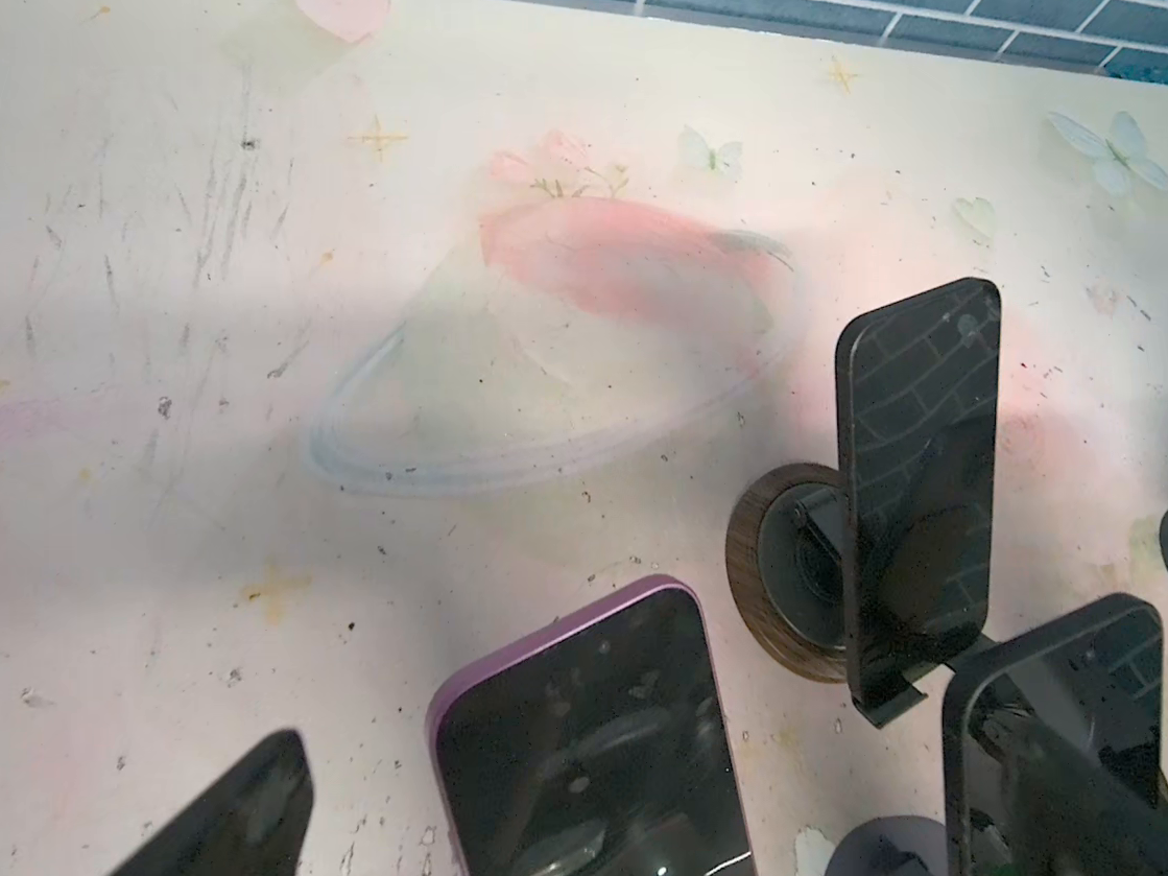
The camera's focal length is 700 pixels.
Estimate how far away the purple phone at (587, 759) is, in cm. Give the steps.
Real span ≈ 7.5 cm
Endpoints: (436, 776), (729, 744)
Span in the image = √((729 - 436)² + (776 - 744)²) = 295 px
Distance = focal length · real span / span in the image = 700 · 7.5 / 295 = 17.8 cm
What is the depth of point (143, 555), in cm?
26.3
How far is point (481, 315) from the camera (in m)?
0.35
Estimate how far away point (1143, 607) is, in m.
0.19
